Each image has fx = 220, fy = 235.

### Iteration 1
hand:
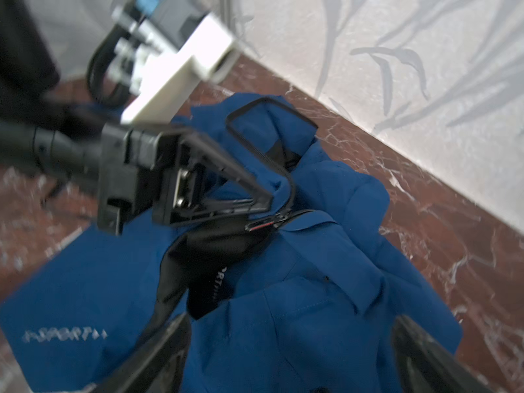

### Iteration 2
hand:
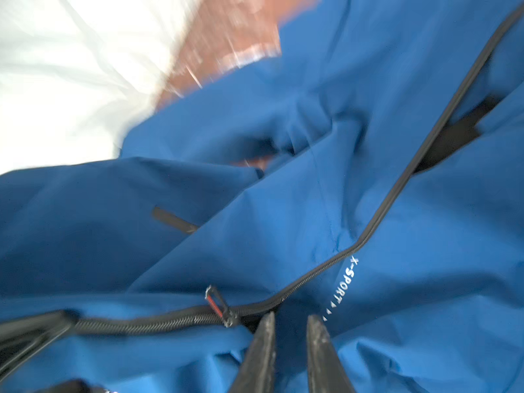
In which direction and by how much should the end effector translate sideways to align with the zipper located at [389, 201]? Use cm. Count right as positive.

+9.5

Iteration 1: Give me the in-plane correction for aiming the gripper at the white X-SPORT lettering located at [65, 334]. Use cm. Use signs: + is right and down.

(-21.4, +12.0)

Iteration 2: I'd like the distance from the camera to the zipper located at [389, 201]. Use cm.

20.3

